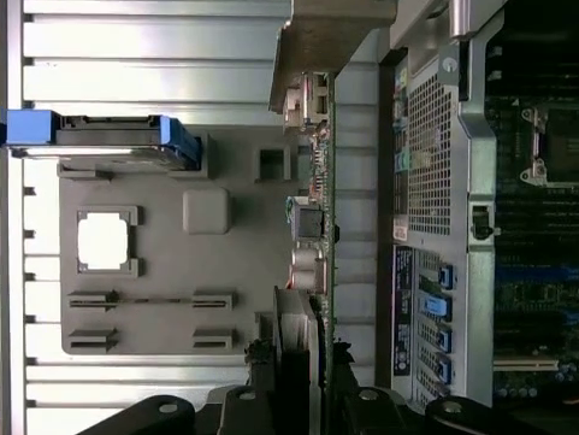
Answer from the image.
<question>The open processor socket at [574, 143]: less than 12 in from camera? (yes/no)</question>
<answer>No</answer>
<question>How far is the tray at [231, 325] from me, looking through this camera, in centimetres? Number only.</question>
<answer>43.6</answer>
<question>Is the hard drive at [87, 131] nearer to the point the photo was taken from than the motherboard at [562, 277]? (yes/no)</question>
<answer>Yes</answer>
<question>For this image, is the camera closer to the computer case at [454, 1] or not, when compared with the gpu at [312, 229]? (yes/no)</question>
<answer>No</answer>
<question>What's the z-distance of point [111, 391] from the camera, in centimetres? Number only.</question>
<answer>43.8</answer>
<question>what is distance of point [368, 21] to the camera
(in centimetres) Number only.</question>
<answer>11.4</answer>
